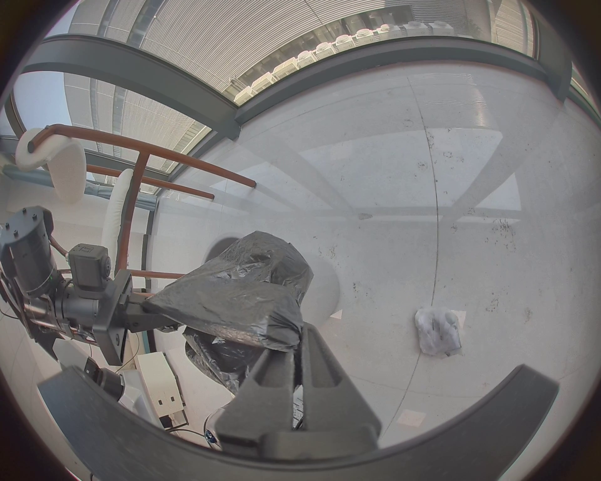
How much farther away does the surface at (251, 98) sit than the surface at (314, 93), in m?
0.142
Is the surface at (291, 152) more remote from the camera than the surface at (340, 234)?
yes
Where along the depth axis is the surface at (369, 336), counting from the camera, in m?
0.322
